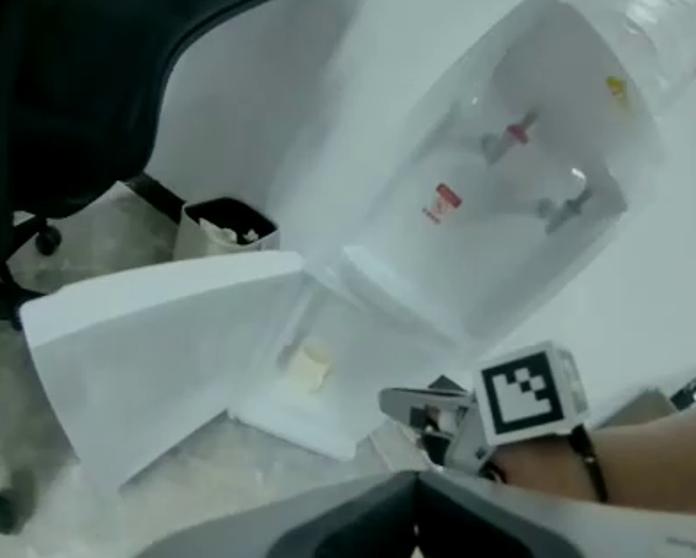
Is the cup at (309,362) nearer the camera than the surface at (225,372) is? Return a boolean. False
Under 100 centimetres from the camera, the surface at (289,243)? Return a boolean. True
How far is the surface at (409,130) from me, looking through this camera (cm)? Looks like 26.1 centimetres.
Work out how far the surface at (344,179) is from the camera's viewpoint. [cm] 72.2 centimetres from the camera.
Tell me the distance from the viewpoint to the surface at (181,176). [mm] 782 millimetres or so.
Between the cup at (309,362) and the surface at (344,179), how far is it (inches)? approx 18.8 inches
